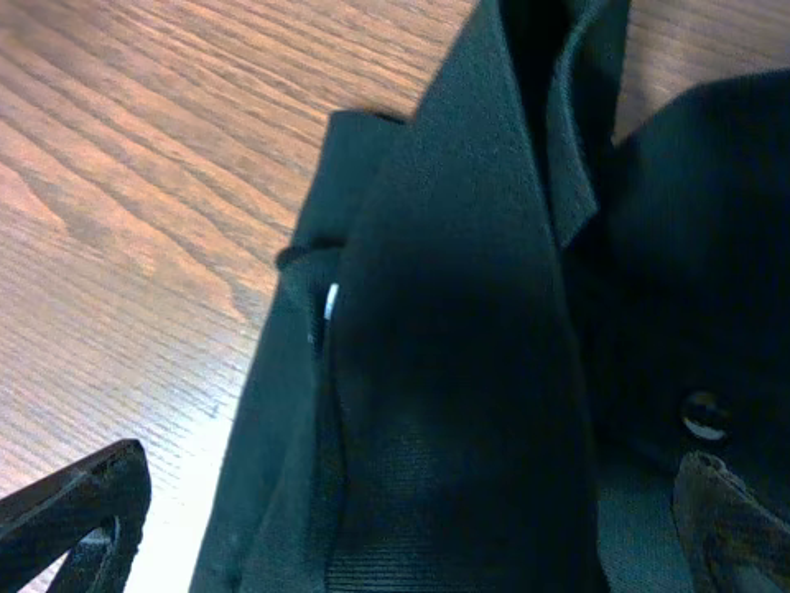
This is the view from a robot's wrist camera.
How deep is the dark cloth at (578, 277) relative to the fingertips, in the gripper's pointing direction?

about 0.087 meters

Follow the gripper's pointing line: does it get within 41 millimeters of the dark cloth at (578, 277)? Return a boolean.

false

